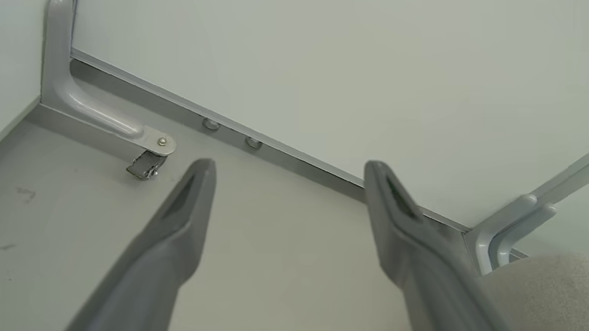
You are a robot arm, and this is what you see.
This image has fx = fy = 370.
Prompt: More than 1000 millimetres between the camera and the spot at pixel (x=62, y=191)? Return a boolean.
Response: false

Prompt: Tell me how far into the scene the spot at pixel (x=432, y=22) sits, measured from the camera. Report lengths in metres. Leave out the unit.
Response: 0.549

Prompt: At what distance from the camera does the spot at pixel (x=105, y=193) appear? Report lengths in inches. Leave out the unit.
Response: 22.1

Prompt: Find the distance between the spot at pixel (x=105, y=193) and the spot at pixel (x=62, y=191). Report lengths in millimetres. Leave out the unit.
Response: 60

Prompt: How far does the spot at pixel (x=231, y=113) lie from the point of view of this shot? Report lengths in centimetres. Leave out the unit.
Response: 68.2

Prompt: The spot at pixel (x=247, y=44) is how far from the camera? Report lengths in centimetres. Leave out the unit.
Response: 58.4

